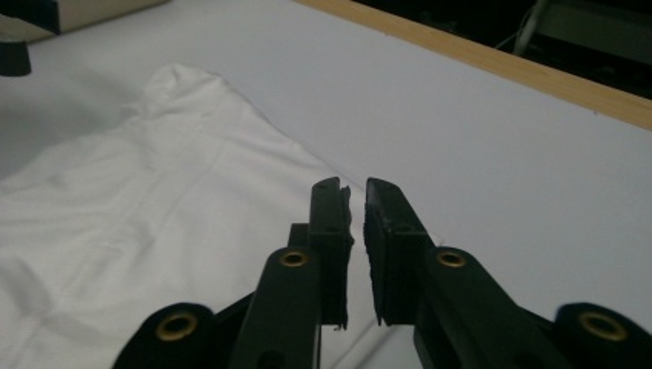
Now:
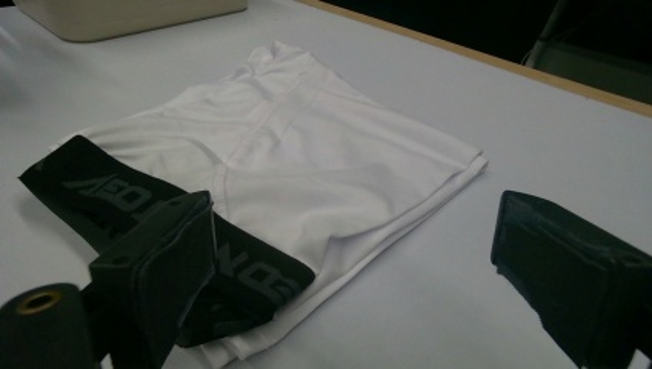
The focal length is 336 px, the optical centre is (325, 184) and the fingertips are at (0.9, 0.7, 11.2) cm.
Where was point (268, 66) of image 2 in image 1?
[166, 102]
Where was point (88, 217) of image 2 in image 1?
out of view
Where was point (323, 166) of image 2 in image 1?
[204, 289]
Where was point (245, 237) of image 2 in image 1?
out of view
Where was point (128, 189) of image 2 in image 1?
out of view
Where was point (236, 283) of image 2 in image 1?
out of view
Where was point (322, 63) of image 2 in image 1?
[237, 94]
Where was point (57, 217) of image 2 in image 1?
out of view
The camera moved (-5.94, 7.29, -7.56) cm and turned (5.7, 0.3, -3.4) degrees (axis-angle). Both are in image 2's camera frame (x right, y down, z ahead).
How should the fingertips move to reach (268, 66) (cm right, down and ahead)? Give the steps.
Same point in image 1: (166, 102)
Lens distortion: small
Without the rotation = (166, 102) rotated by (-5.7, -0.3, 3.4) degrees = (171, 127)
Parallax in x = 171 − 268 = -97 px
Pixels from centre = 171 − 325 = -154 px
Depth = (focal length × move right − pixels from centre × move ahead) ÷ parallax = (336 × (-5.94) − (-154) × (-7.56)) ÷ (-97) = (-1995.84 − 1164.24) ÷ (-97) = -3160.08 ÷ (-97) = 32.6 cm
Right of the camera = (x − centre x) × depth ÷ focal length = (268 − 325) × 32.6 ÷ 336 = -5.5 cm
Down from the camera = (y − centre y) × depth ÷ focal length = (66 − 184) × 32.6 ÷ 336 = -11.4 cm
Offset = (right, down, depth) − fingertips = (-5.5, -11.4, 32.6) − (0.9, 0.7, 11.2) = (-6.4, -12.1, 21.4) cm
Between the fingers? no
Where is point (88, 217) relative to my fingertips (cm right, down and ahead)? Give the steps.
Same point in image 1: out of view, so can't triangulate
Estimated depth ≈ 16.1 cm
Right of the camera = (x − centre x) × depth ÷ focal length = (88 − 325) × 16.1 ÷ 336 = -11.4 cm
Down from the camera = (y − centre y) × depth ÷ focal length = (217 − 184) × 16.1 ÷ 336 = 1.6 cm
Offset = (right, down, depth) − fingertips = (-11.4, 1.6, 16.1) − (0.9, 0.7, 11.2) = (-12.3, 0.9, 4.9) cm
Between the fingers? no
